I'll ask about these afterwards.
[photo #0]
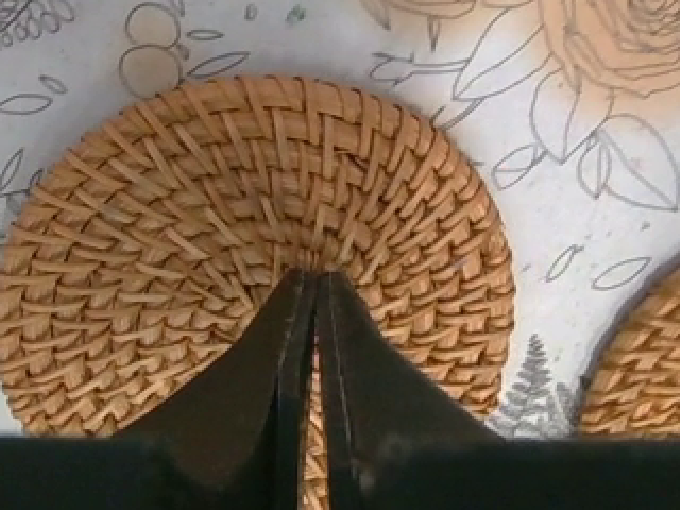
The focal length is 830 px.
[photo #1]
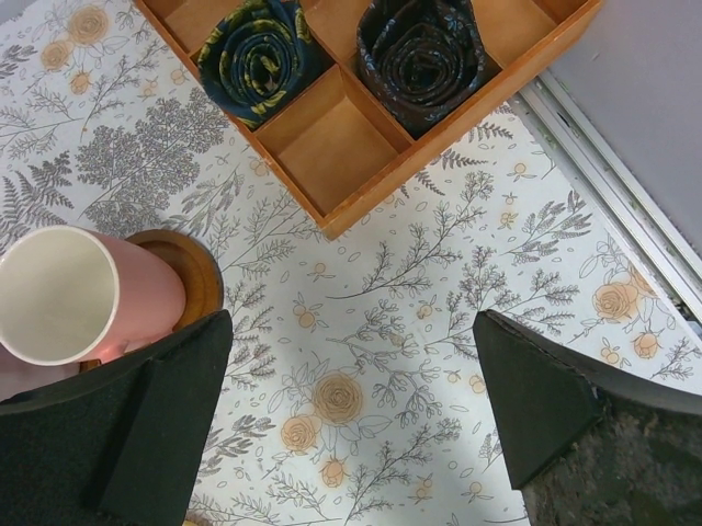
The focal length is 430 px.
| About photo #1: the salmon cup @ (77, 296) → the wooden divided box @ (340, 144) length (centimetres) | 22.5 |
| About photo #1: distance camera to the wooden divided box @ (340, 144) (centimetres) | 35.2 |
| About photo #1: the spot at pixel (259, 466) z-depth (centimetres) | 33.3 |
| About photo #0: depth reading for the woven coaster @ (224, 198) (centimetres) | 14.1 |
